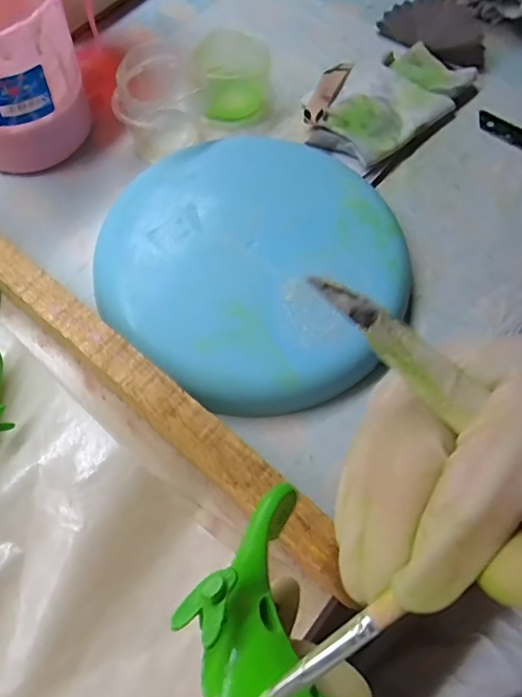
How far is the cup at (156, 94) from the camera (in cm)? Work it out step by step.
Edge pixels: (151, 41), (151, 163)
Physical size ≈ 8.3 cm
Size in the image = 163 - 41 = 122 px
Focal length ≈ 510 px
Distance from the camera = focal length × physical size / size in the image = 510 × 8.3 / 122 = 34.7 cm
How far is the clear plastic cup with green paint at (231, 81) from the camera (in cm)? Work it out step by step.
Edge pixels: (231, 30), (231, 124)
Physical size ≈ 6.6 cm
Size in the image = 124 - 30 = 94 px
Distance from the camera = focal length × physical size / size in the image = 510 × 6.6 / 94 = 35.8 cm
